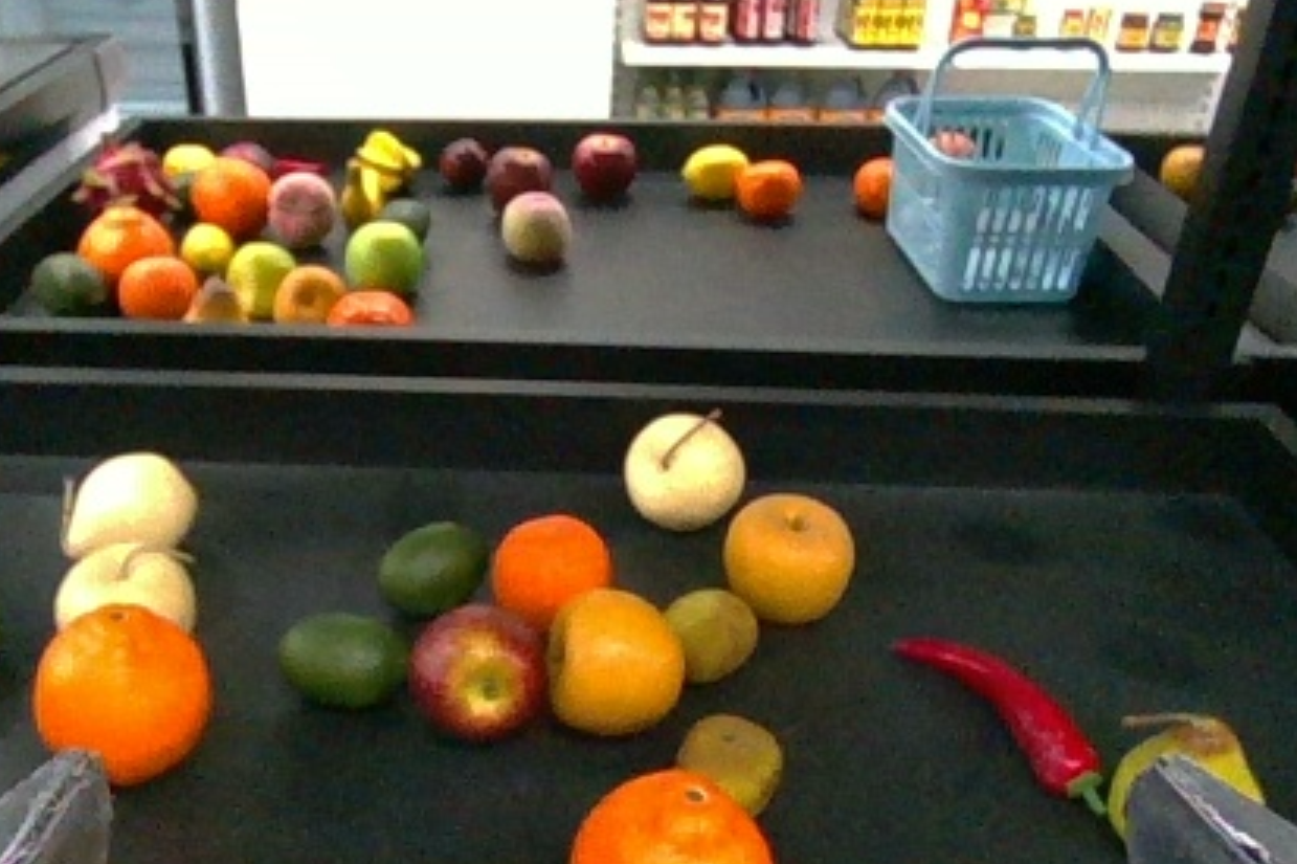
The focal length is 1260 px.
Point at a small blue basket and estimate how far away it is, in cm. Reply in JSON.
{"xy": [1006, 193], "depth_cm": 138.1}
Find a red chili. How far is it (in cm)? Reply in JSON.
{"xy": [1009, 711], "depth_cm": 76.2}
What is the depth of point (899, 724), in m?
0.767
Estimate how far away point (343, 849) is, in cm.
67.5
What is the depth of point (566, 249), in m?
1.594
